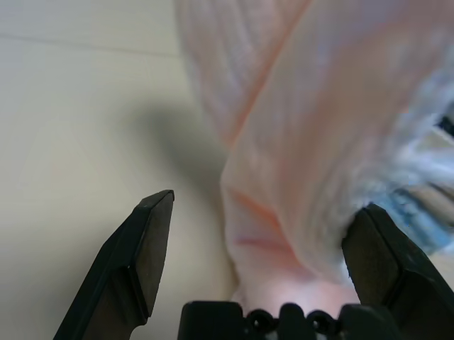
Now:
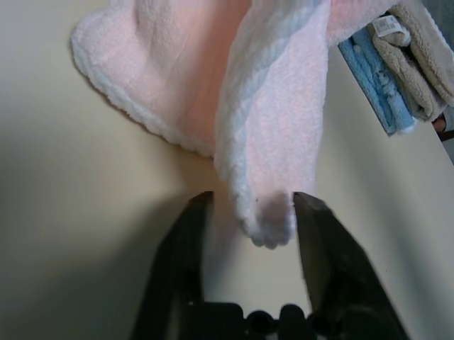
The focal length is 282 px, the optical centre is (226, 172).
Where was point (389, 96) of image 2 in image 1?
[413, 215]
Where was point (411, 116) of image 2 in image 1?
[447, 231]
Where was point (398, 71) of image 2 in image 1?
[413, 190]
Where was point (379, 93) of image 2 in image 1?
[402, 213]
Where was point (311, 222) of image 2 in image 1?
on the gripper
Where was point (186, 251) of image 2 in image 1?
on the gripper
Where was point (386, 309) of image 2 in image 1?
on the gripper
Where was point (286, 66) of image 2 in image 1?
hidden
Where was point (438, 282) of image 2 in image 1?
out of view
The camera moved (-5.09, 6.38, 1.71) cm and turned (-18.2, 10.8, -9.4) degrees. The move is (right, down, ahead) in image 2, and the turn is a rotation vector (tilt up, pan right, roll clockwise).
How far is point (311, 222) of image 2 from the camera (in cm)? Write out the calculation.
In image 1: it moves with the camera, so can't triangulate
Depth ≈ 9.3 cm
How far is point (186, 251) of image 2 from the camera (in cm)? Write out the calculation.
In image 1: it moves with the camera, so can't triangulate
Depth ≈ 7.8 cm
